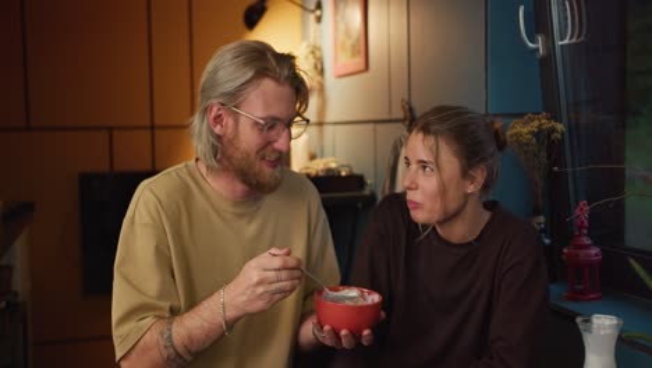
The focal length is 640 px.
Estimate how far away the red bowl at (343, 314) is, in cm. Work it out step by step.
Endpoints: (314, 310), (381, 310)
Real size ~ 14.3 cm
Size in the image = 381 - 314 = 67 px
Distance from the camera = focal length * real size / size in the image = 640 * 14.3 / 67 = 136.6 cm
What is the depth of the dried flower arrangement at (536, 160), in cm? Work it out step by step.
Endpoints: (560, 122), (535, 213)
Real size ~ 31.1 cm
Size in the image = sqrt((560 - 535)**2 + (213 - 122)**2) = 94 px
Distance from the camera = focal length * real size / size in the image = 640 * 31.1 / 94 = 211.7 cm
